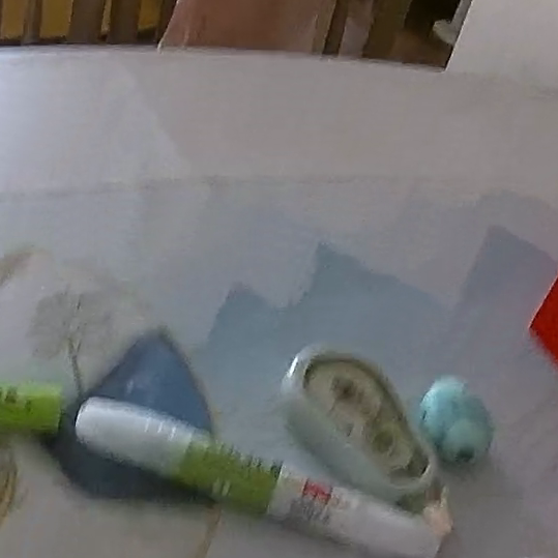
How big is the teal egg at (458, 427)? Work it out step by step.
True size ≈ 3.9 cm
Endpoints: (430, 385), (480, 460)
Size in pixels = sqrt((480 - 430)^2 + (460 - 385)^2) = 90 px
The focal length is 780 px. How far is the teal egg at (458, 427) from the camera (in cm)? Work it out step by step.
Distance = focal length * true size / size in pixels = 780 * 3.9 / 90 = 33.8 cm
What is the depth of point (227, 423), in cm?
31.8
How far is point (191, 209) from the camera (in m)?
0.414
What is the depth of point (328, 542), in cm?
28.8
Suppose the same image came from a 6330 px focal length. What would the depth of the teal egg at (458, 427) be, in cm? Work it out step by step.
Distance = focal length * true size / size in pixels = 6330 * 3.9 / 90 = 274.3 cm
